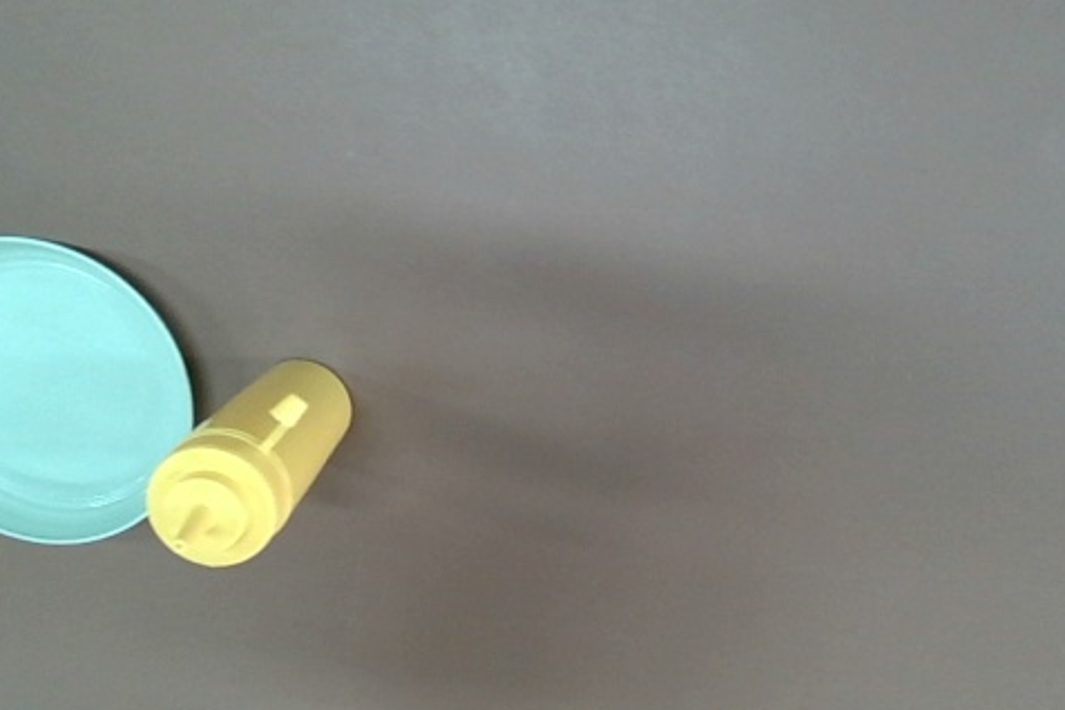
In the real world, how wide is the yellow plastic squeeze bottle (mm)? Roughly is fine. Digits only. 58
